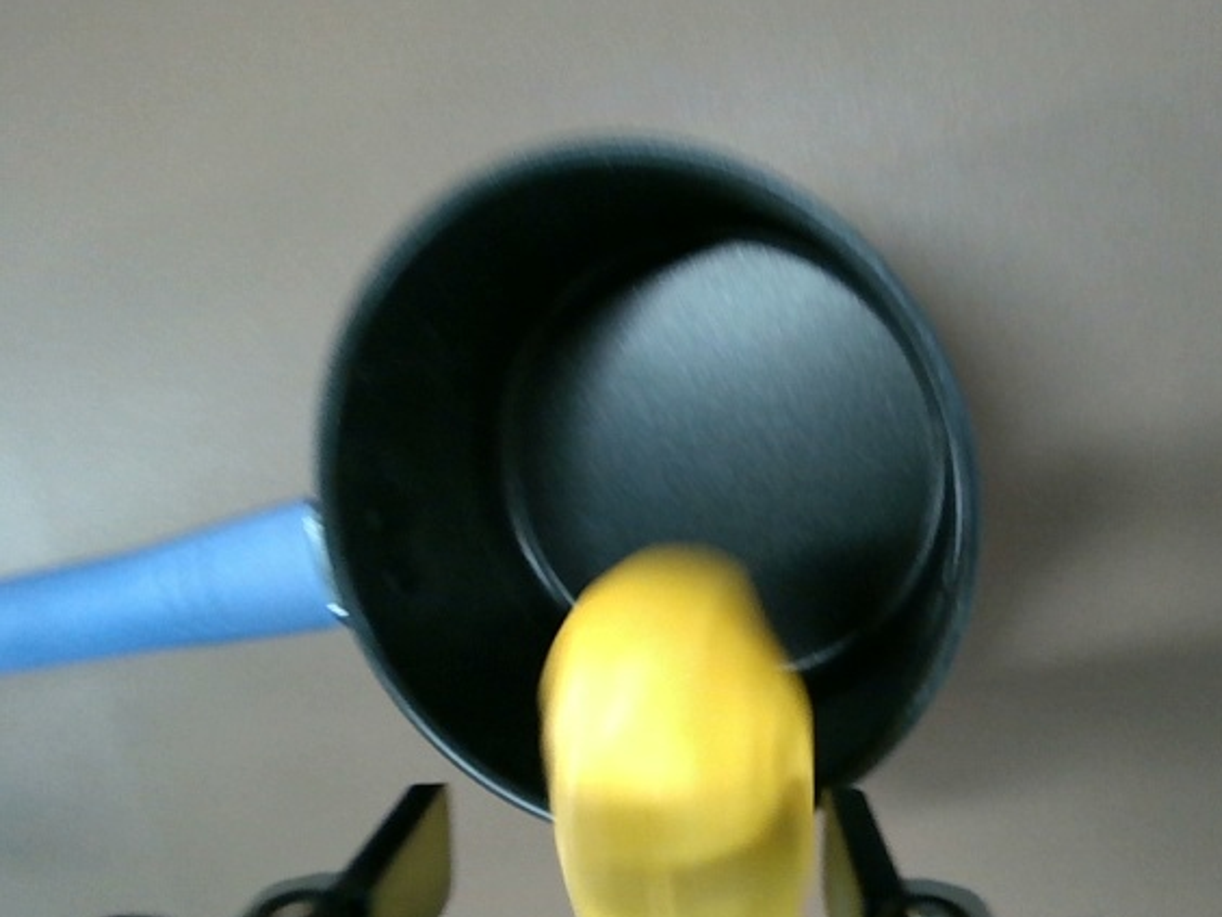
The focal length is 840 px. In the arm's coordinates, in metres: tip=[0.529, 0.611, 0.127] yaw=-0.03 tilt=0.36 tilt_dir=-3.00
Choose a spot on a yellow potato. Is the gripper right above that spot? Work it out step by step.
Yellow potato: pixel (672, 701)
Where the gripper would land: (643, 824)
Gap right in the picture ≈ 0.005 m
Gap up in the picture ≈ 0.025 m
Picture right, in the arm's axes = (cos(yaw), sin(yaw)) = (cos(-0.03), sin(-0.03)) = (1.000, -0.030)
Picture up, in the arm's axes = (-sin(yaw), cos(yaw)) = (0.030, 1.000)
Move = gap right · picture right + gap up · picture up = 0.005 · (1.000, -0.030) + 0.025 · (0.030, 1.000) = (0.006, 0.025) m
New position = tip + move = (0.529, 0.611) + (0.006, 0.025) = (0.535, 0.636) m
Length of the move = √(0.006² + 0.025²) = 0.026 m
Lined up (within 0.02 m)? 0.026 ≥ 0.02, so no
